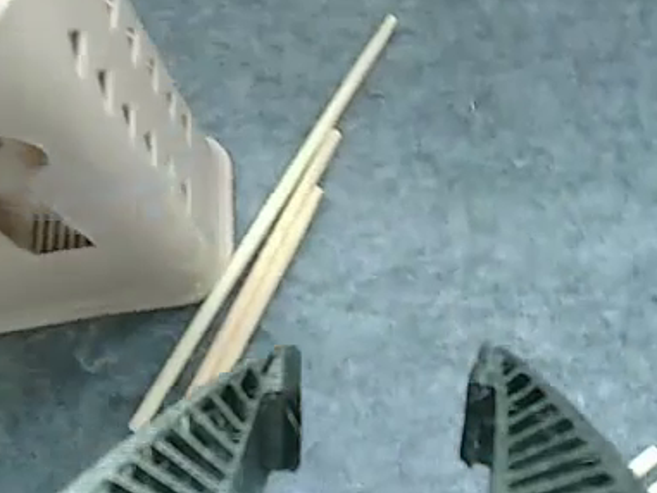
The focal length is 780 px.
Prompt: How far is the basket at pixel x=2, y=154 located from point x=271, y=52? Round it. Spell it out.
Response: Sixteen centimetres.

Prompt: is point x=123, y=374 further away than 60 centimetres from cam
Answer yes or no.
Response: No.

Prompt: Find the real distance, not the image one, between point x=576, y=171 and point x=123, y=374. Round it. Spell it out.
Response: Eighteen centimetres.

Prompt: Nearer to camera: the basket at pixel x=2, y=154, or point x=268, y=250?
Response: The basket at pixel x=2, y=154.

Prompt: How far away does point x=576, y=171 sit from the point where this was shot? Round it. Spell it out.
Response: Twenty-eight centimetres.

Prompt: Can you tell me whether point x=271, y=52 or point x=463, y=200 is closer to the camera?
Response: Point x=463, y=200.

